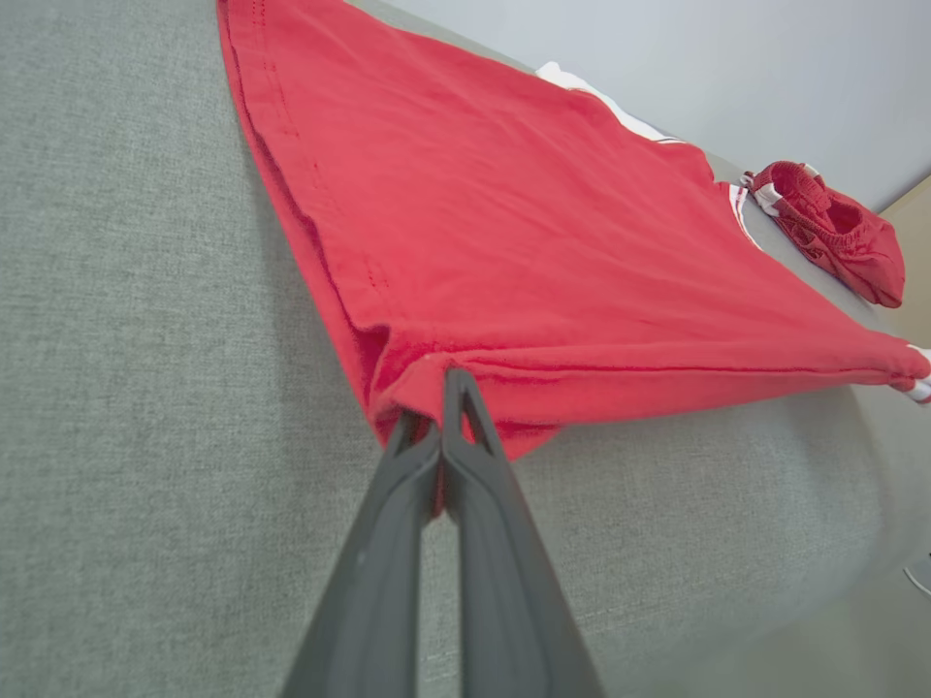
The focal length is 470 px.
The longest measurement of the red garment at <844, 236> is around 0.181m.
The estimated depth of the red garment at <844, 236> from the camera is 0.421m.
